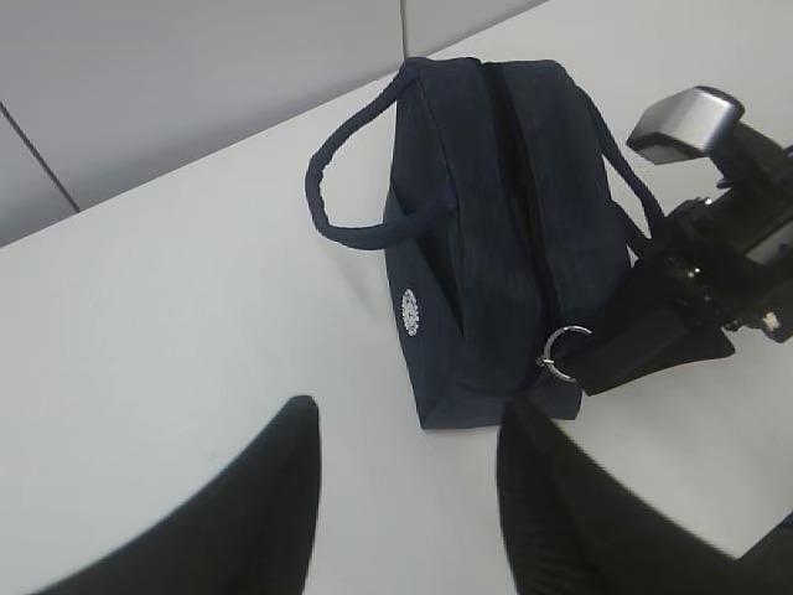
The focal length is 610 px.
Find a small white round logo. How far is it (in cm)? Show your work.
Pixel: (409, 298)
Opposite edges: (410, 289), (410, 335)
Apparent span = 335 − 289 = 46 px
True span ≈ 3.5 cm
Depth = focal length × true span ÷ apparent span = 610 × 3.5 ÷ 46 = 46.4 cm
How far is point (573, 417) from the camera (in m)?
0.423
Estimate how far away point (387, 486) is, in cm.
42.1
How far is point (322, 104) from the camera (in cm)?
70.4
